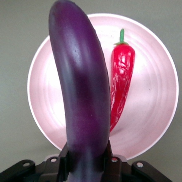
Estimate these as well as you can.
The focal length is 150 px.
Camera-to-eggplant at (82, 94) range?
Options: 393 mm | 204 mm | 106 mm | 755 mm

106 mm

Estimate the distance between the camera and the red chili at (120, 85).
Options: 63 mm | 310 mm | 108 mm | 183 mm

183 mm

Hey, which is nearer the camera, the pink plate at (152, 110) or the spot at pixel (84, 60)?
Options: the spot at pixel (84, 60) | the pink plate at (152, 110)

the spot at pixel (84, 60)

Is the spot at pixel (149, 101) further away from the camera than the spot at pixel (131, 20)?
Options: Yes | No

Yes

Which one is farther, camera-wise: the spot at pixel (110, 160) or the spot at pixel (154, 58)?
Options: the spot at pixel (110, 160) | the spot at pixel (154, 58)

the spot at pixel (154, 58)

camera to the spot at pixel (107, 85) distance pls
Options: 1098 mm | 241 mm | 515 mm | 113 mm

113 mm

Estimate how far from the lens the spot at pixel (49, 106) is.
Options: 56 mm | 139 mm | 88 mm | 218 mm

218 mm

